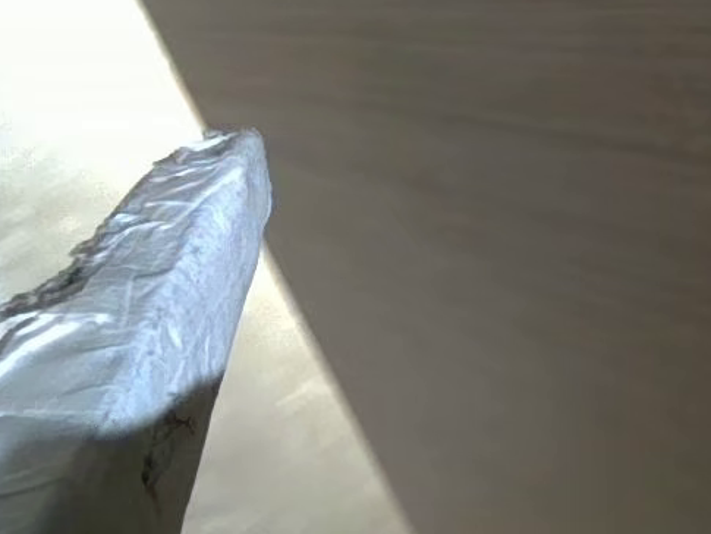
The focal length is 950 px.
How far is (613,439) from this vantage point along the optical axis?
0.200 meters

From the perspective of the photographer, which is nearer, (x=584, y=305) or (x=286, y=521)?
(x=584, y=305)

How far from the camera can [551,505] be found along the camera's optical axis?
0.242 metres

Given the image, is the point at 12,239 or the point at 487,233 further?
the point at 12,239

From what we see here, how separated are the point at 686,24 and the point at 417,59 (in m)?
0.067

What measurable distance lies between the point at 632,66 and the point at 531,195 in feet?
0.141

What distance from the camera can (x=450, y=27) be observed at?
16.8cm

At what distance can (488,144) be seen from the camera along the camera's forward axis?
0.586 ft

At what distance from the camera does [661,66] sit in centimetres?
13.3

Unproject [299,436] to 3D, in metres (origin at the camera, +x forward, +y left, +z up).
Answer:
(0.595, 0.031, -0.101)

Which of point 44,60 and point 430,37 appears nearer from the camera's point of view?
point 430,37

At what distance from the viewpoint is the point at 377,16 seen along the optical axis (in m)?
0.185

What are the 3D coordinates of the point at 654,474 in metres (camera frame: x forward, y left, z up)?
(0.195, -0.063, -0.044)

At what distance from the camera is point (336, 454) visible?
1.987 ft

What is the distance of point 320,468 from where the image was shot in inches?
23.53

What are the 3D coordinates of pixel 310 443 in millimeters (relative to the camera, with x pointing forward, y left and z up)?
(597, 25, -106)

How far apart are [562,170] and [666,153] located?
0.026m

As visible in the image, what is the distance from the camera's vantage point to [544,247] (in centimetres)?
18.1

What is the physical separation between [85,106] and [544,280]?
0.333 metres

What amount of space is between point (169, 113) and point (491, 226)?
1.051 ft

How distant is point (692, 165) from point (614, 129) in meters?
0.015
